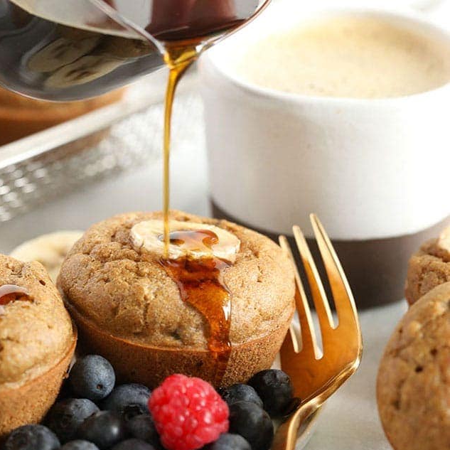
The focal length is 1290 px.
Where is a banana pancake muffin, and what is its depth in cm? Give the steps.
Location: (164, 309)
Edges: (57, 281), (292, 313)
Size in the image = √((292 − 57)² + (313 − 281)²) = 237 px
True size ≈ 6.7 cm
Depth = focal length × true size ÷ size in the image = 1290 × 6.7 ÷ 237 = 36.5 cm
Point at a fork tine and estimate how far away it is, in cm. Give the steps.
Location: (301, 308)
Edges: (283, 235), (317, 359)
Size in the image = √((317 − 283)² + (359 − 235)²) = 129 px
True size ≈ 3.9 cm
Depth = focal length × true size ÷ size in the image = 1290 × 3.9 ÷ 129 = 39.0 cm
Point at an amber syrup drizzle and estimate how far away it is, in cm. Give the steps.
Location: (176, 70)
Edges: (165, 257), (178, 44)
Size in the image = √((178 − 165)² + (257 − 44)²) = 213 px
True size ≈ 5.7 cm
Depth = focal length × true size ÷ size in the image = 1290 × 5.7 ÷ 213 = 34.5 cm
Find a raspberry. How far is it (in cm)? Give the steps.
Location: (188, 414)
Edges: (159, 386), (216, 439)
Size in the image = √((216 − 159)² + (439 − 386)²) = 78 px
True size ≈ 2.0 cm
Depth = focal length × true size ÷ size in the image = 1290 × 2.0 ÷ 78 = 33.1 cm
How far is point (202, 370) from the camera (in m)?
0.359
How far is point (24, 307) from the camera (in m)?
0.344
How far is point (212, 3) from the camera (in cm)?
33.3
